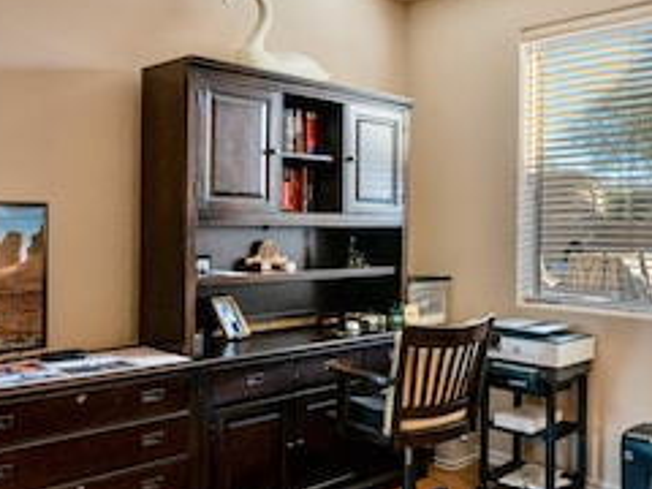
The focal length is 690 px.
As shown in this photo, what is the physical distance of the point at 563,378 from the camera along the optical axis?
10.8 feet

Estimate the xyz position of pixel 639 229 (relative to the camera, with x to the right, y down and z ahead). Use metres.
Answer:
(1.60, -0.07, 3.25)

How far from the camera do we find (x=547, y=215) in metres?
3.73

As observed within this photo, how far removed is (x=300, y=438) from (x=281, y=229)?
1.13 meters

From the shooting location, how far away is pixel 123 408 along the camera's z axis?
2.93m

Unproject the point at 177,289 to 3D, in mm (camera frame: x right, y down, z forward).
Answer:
(-588, 186, 3212)

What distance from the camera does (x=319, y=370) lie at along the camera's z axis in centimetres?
342

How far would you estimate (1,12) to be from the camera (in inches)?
124

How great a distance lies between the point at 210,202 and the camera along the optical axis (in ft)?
10.6

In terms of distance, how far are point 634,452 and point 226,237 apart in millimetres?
2234

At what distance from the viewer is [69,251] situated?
3.33 metres

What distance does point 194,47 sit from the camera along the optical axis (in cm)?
364

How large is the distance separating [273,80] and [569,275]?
72.6 inches

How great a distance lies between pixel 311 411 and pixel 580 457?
1.38m

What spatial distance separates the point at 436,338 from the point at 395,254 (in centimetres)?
123

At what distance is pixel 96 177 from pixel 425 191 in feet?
6.39

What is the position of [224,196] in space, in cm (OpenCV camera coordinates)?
(-41, -22, 328)

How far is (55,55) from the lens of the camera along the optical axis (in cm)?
327
